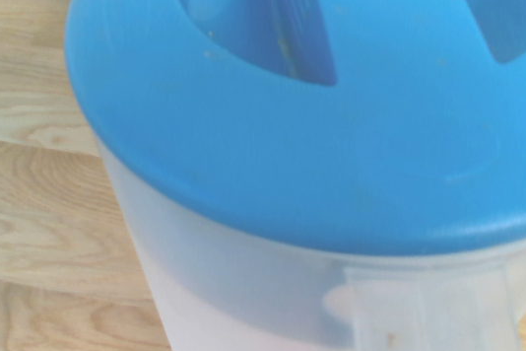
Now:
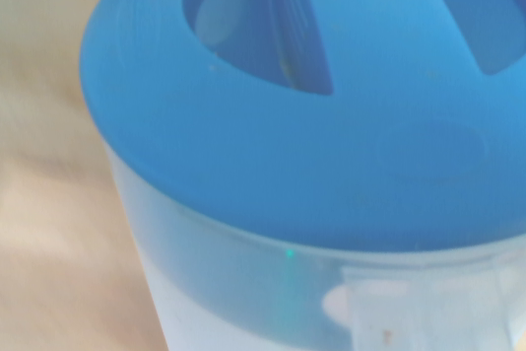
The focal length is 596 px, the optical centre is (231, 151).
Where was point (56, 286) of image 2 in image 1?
out of view
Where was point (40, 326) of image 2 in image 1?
out of view
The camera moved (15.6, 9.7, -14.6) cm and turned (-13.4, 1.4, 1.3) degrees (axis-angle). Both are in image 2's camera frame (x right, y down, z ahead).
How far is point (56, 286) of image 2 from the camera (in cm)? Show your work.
Match in image 1: out of view, so can't triangulate
Estimated depth ≈ 40.3 cm
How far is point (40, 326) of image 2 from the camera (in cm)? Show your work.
Match in image 1: out of view, so can't triangulate
Estimated depth ≈ 39.2 cm
